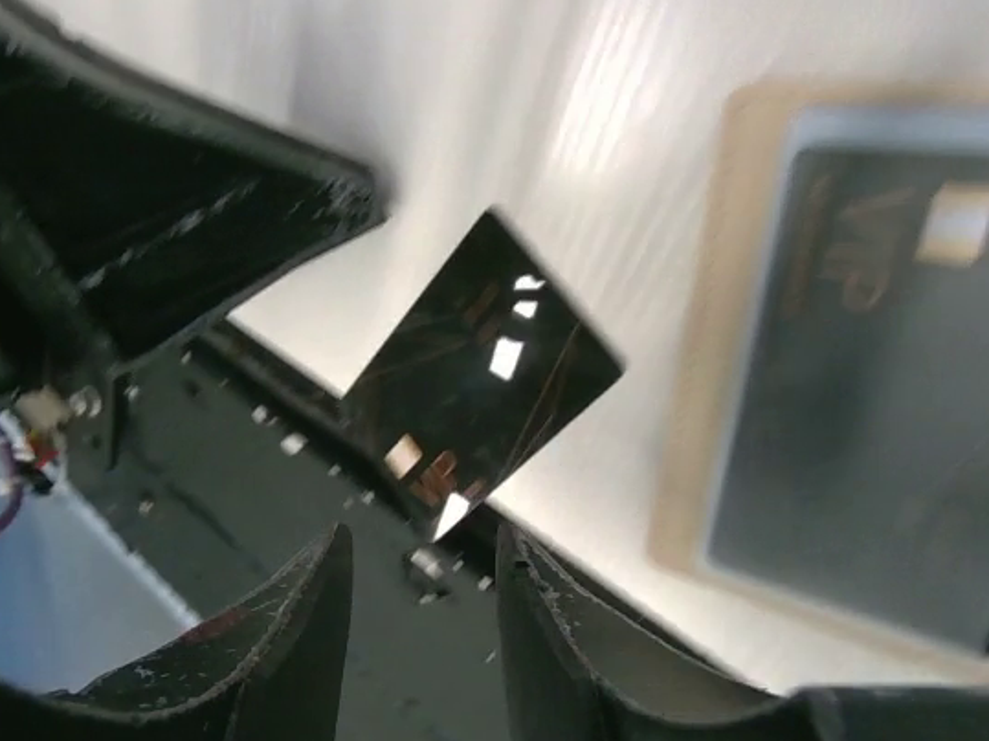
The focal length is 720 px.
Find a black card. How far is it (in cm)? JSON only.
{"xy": [488, 364], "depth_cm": 19.1}
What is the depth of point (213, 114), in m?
0.163
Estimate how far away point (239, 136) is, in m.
0.164
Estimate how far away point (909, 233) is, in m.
0.121
